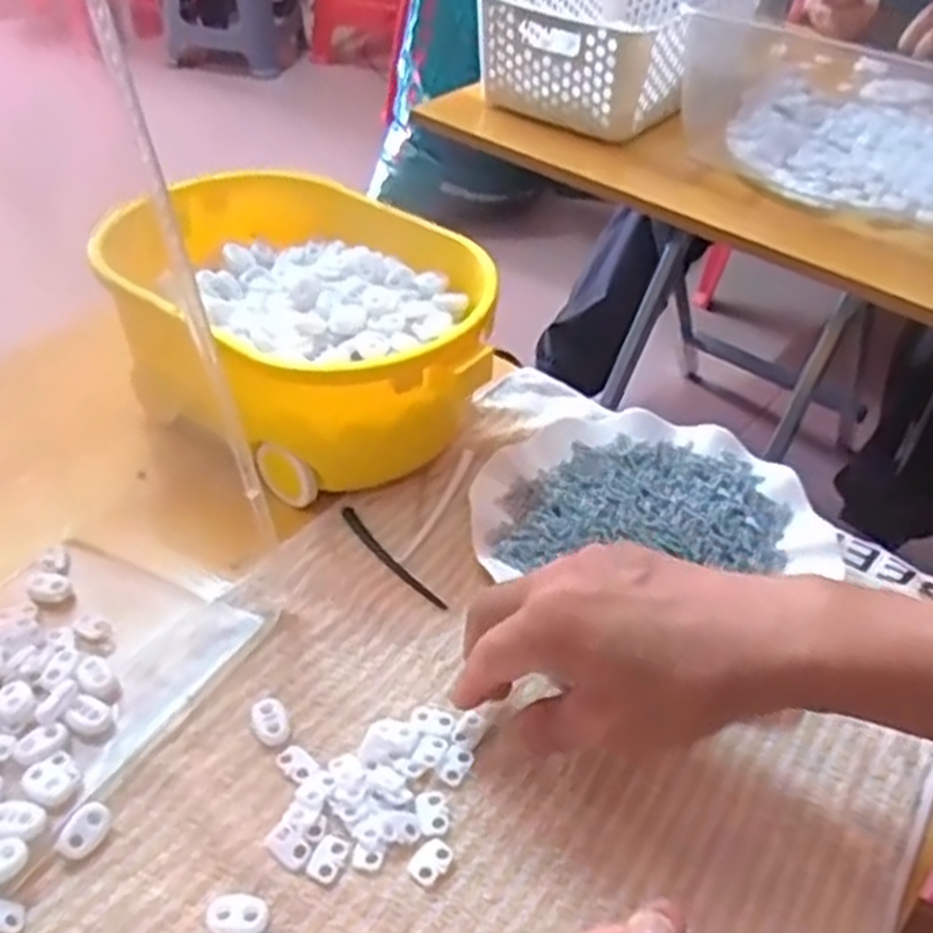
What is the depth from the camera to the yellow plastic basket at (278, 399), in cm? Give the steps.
Edges: (89, 265), (495, 265)
Real size across the line of sight ~ 24.0 cm
Apparent size = 495 - 89 = 406 px
Focal length ~ 950 px
Distance = focal length * real size / apparent size = 950 * 24.0 / 406 = 56.2 cm
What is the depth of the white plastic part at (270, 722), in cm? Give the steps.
Edges: (270, 696), (271, 748)
Real size across the line of sight ~ 2.3 cm
Apparent size = sqrt((271 - 270)**2 + (748 - 696)**2) = 52 px
Distance = focal length * real size / apparent size = 950 * 2.3 / 52 = 42.0 cm
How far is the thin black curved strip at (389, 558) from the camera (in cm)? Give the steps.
Edges: (342, 508), (441, 610)
Real size across the line of sight ~ 7.5 cm
Apparent size = sqrt((441 - 342)**2 + (610 - 508)**2) = 142 px
Distance = focal length * real size / apparent size = 950 * 7.5 / 142 = 50.2 cm
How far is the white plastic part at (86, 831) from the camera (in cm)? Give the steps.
Edges: (105, 805), (64, 857)
Real size across the line of sight ~ 2.7 cm
Apparent size = sqrt((105 - 64)**2 + (857 - 805)**2) = 66 px
Distance = focal length * real size / apparent size = 950 * 2.7 / 66 = 38.9 cm
